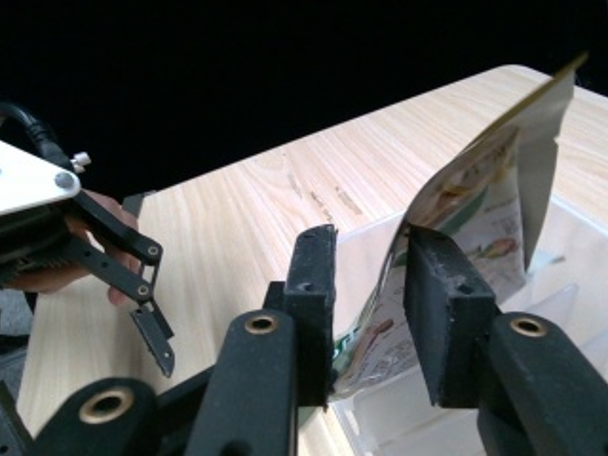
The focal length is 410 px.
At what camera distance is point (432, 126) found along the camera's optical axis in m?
0.457

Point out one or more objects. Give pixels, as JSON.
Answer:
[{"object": "printed packet", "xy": [487, 190]}]

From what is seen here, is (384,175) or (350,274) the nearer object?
(350,274)

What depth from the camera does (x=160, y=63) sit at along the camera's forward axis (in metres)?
0.831

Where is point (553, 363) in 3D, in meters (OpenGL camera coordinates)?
(0.037, -0.020, -0.058)

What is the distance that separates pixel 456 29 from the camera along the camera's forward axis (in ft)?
3.367

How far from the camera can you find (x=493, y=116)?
0.447m

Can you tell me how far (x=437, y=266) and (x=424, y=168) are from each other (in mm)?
340

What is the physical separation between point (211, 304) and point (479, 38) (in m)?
1.075

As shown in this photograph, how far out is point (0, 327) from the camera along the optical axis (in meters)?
1.272

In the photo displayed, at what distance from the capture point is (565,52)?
121.7cm

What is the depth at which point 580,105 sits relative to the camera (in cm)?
42.7

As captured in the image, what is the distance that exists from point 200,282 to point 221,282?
1.9cm

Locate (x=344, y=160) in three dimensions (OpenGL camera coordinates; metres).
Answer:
(0.044, 0.072, -0.439)

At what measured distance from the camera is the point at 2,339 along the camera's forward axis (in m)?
1.208

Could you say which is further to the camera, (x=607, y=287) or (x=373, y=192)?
(x=373, y=192)

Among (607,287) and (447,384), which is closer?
(447,384)
